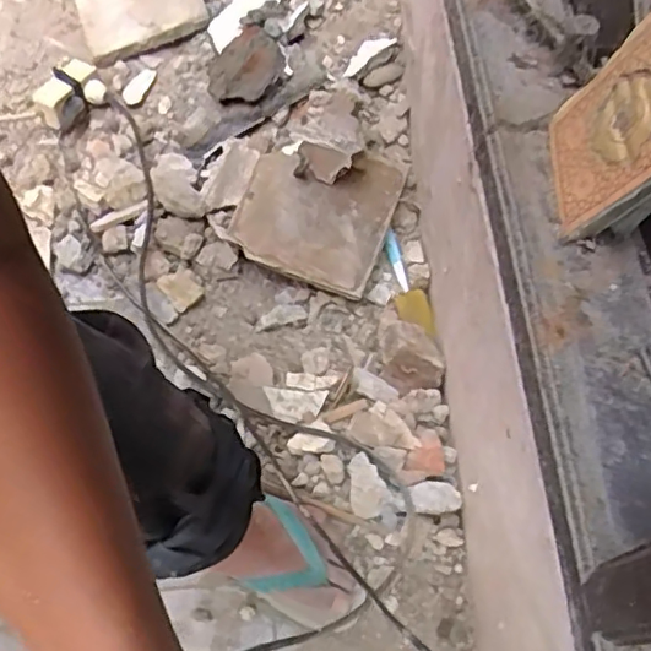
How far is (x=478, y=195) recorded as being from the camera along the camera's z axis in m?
0.650

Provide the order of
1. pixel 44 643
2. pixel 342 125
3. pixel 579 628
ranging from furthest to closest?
pixel 342 125
pixel 579 628
pixel 44 643

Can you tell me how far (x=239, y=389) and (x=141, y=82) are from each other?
54.7 cm

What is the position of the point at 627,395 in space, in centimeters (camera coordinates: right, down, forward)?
(22.2, 5.1, 49.8)

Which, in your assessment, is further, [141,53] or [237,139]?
[141,53]

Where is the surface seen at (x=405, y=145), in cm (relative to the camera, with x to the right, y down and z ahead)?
(11.5, -25.6, 101.0)

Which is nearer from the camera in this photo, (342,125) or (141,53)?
(342,125)

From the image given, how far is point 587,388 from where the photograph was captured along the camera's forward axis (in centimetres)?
50.1

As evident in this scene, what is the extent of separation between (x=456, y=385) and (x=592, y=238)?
312 mm

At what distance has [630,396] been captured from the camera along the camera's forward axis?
498mm

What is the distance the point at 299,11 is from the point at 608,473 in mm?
888

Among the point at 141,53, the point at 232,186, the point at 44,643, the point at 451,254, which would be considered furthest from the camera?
the point at 141,53

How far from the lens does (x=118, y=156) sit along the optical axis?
1058 mm

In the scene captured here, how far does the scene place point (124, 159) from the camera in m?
1.044

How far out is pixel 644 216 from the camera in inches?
20.20

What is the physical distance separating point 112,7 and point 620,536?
1112mm

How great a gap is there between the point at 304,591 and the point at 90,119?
76.2cm

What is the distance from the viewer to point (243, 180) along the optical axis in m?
0.964

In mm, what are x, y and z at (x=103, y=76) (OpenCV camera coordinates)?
(-345, -387, 1134)

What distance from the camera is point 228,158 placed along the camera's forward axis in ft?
3.278

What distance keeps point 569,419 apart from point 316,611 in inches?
16.53

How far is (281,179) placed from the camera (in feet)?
3.134

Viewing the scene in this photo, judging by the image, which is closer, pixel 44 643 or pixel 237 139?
pixel 44 643
